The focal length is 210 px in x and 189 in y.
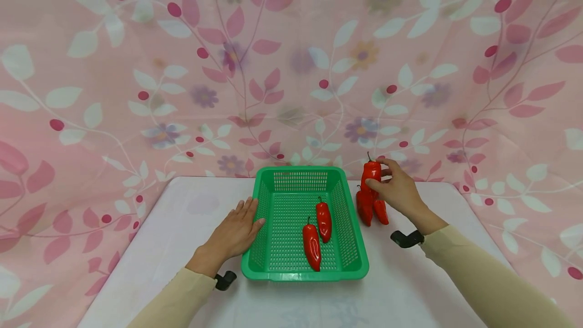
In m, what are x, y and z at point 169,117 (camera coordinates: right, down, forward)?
(-0.343, -0.145, 0.591)

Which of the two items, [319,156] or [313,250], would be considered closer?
[313,250]

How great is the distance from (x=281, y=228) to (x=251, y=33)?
1.751 feet

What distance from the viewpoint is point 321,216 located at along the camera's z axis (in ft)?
1.978

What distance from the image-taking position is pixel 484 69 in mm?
471

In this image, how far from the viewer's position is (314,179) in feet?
2.249

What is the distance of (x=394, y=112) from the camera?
0.568 meters

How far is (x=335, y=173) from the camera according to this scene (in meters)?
0.655

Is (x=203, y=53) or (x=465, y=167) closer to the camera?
(x=203, y=53)

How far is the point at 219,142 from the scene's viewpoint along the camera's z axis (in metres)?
0.670

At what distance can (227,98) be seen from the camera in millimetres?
557

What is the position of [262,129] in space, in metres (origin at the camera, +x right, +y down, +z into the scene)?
(-0.090, -0.114, 0.622)

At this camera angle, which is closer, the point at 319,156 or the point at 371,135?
the point at 371,135

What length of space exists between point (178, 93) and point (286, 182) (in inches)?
16.06

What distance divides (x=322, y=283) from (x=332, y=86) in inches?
20.62

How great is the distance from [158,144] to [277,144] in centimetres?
35.5

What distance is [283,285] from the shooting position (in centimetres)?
49.3

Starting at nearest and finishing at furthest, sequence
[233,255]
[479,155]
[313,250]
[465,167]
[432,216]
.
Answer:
[432,216] → [233,255] → [313,250] → [479,155] → [465,167]

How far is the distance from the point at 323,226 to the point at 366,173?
0.202 m

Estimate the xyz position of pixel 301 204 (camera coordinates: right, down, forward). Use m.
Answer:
(0.024, 0.140, 0.664)

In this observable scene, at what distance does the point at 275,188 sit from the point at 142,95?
448 millimetres

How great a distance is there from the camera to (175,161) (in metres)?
0.732

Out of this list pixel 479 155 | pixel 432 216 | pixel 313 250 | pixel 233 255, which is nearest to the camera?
pixel 432 216
